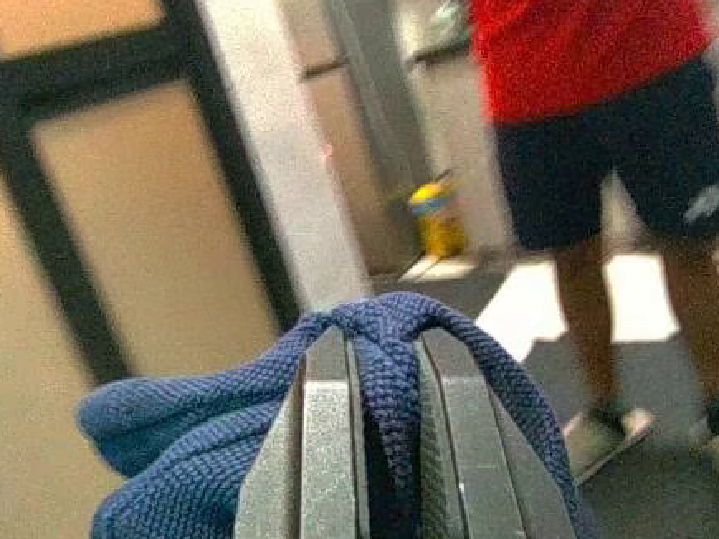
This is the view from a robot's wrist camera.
Estimate the camera's range to the blue garment at (189, 510). Report lengths in centimetres. Tell me briefly. -> 9.3 cm, roughly.
What's the distance from my viewpoint to the spot at (304, 179), in centimetres? Tell me briefly. -> Maybe 113.6 cm.
Calculate the distance from the spot at (304, 179) to the blue garment at (189, 510). Report lengths in centimetres. Tell me briefly. -> Somewhere around 106.2 cm.
I want to know how far the spot at (25, 108) is from the camera. Report lengths in centimetres. Tell me briefly. -> About 82.5 cm.
Please tell me the depth of the spot at (425, 399) as seen from the camera. Report lengths in centimetres. Tell me briefly. -> It's about 9.0 cm away.
which one closer to camera, the spot at (470, 391) or the spot at (511, 367)? Tell me briefly. -> I'd say the spot at (470, 391).
Is the spot at (698, 442) further away from the camera than the spot at (63, 313)? -> yes
